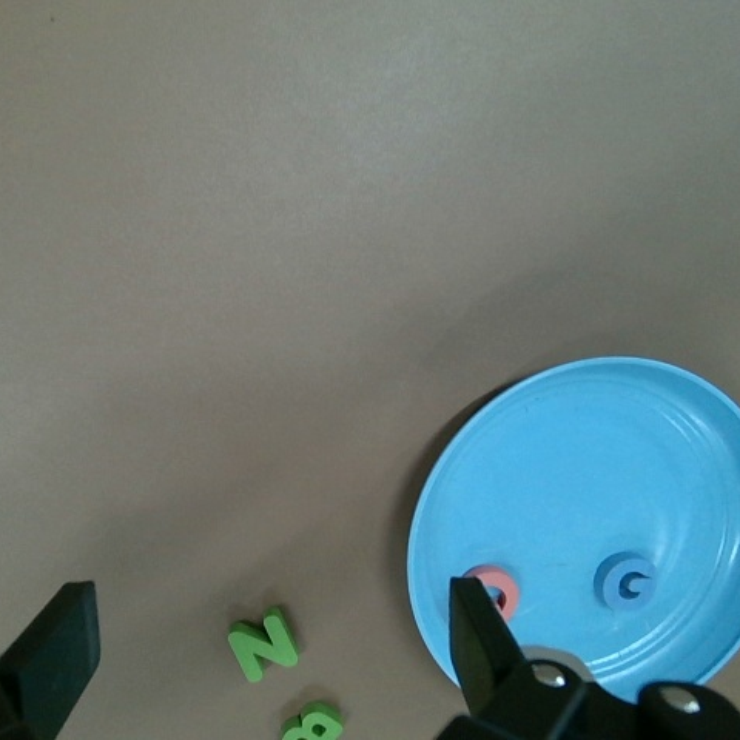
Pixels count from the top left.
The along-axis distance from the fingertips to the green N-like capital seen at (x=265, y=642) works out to 13.5 cm.
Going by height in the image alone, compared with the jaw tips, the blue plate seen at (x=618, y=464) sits higher.
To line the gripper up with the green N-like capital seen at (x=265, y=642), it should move 1.3 cm left and 9.7 cm down.
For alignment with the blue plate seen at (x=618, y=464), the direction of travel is right.
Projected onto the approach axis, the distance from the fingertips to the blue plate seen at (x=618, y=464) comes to 15.0 cm.
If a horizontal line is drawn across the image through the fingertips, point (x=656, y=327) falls above it.
